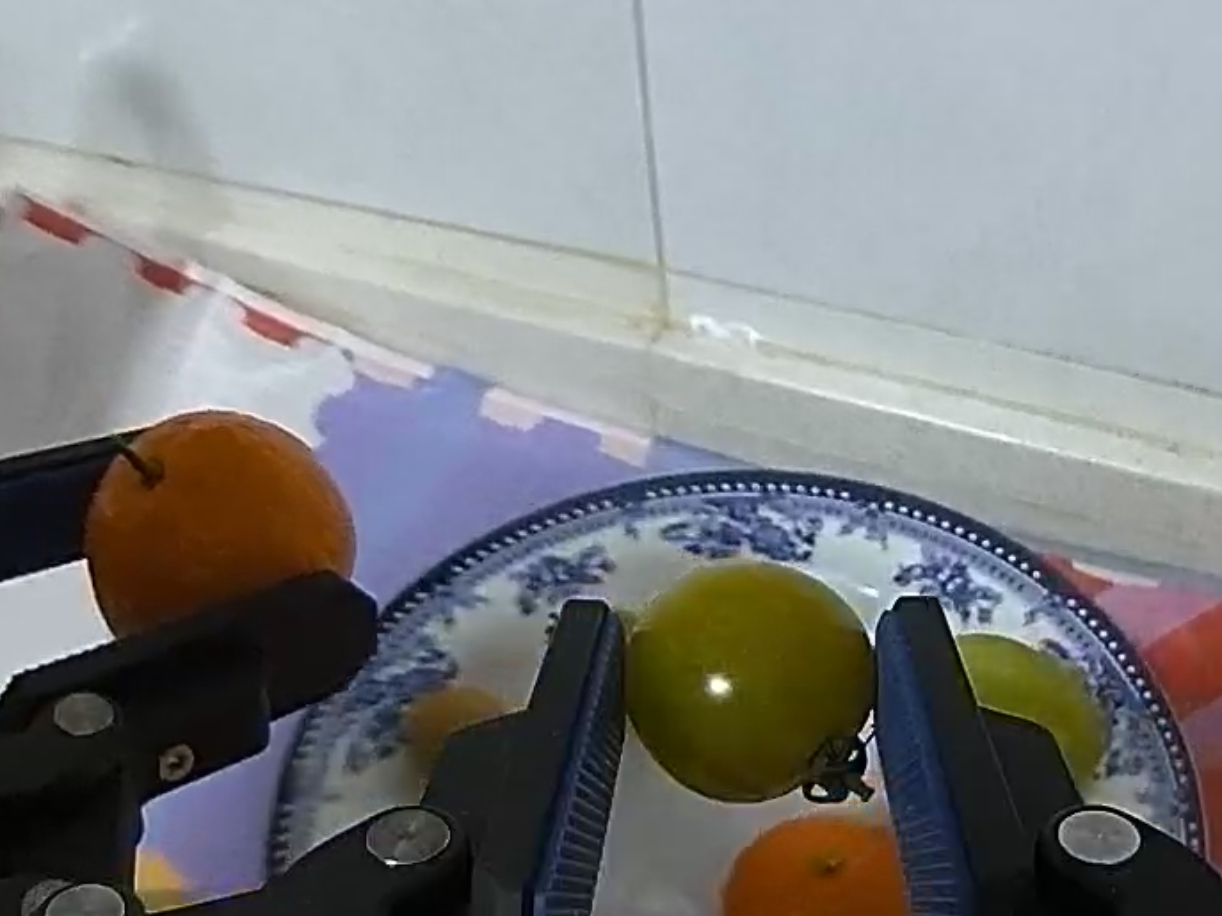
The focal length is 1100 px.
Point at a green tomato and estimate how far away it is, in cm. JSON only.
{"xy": [747, 664], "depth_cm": 10.8}
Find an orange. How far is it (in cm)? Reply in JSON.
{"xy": [214, 504], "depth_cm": 13.2}
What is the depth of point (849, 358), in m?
0.312
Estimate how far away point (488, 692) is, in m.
0.268
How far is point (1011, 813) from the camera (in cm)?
7.8
